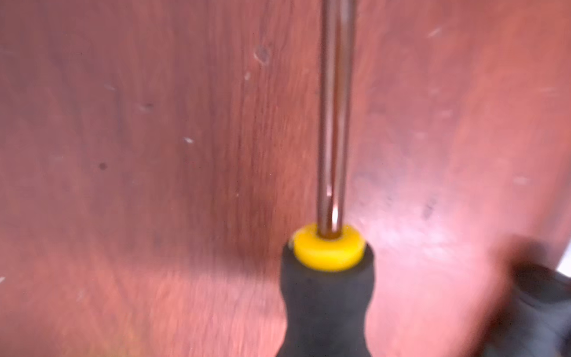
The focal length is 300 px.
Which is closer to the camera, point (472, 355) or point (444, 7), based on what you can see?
point (444, 7)

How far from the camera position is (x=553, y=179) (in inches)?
4.32

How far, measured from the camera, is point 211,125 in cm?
11.0

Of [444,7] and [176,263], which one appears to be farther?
[176,263]

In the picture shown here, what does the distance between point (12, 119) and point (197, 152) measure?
0.058 metres

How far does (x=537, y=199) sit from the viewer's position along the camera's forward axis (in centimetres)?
11.2

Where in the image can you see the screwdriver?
[326,311]

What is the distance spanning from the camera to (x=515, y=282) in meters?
0.116

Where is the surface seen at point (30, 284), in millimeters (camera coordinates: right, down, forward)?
(-102, 41, 131)

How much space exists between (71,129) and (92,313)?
2.91 inches

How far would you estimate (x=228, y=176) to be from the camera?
11.5cm

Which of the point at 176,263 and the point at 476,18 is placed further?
the point at 176,263

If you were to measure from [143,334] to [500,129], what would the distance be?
17.2 cm

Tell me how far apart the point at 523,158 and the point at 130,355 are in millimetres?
190

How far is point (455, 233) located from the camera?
0.389 ft

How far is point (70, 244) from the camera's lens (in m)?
0.125

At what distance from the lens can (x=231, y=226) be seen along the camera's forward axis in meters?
0.121

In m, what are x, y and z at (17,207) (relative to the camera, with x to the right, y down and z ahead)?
(-0.096, 0.011, 0.122)
